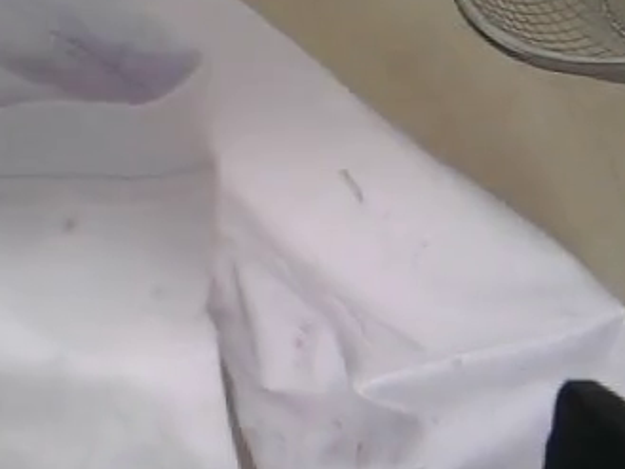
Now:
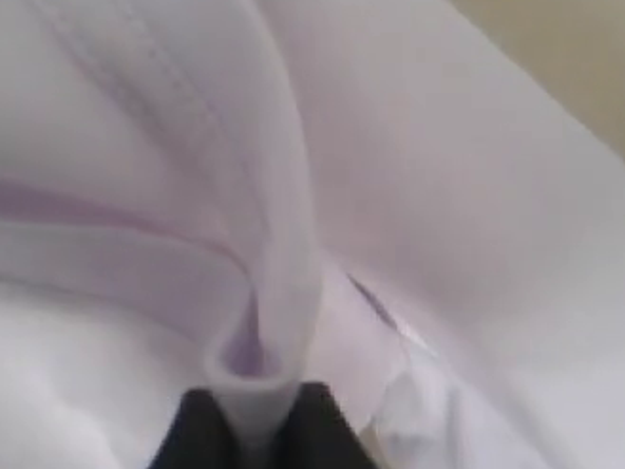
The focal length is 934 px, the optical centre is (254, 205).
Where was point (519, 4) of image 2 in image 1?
out of view
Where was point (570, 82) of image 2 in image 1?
[341, 20]
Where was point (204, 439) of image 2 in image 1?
on the gripper
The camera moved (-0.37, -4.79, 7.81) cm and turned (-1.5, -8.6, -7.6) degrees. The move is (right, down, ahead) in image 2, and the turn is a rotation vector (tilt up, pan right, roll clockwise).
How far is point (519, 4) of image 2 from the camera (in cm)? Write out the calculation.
Match in image 1: out of view, so can't triangulate
Depth ≈ 47.5 cm
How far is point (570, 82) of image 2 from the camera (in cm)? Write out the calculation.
Match in image 1: (341, 20)
Lens distortion: small
Corrected for the turn = (341, 20) rotated by (1.5, 8.6, 7.6) degrees = (513, 12)
Shift in y = 12 - 82 = -70 px
Pixels from centre = 12 - 205 = -193 px
Depth = (focal length * move down - pixels from centre * move ahead) / shift = (934 * (-4.79) - (-193) * 7.81) / (-70) = (-4473.86 - (-1507.33)) / (-70) = -2966.53 / (-70) = 42.4 cm
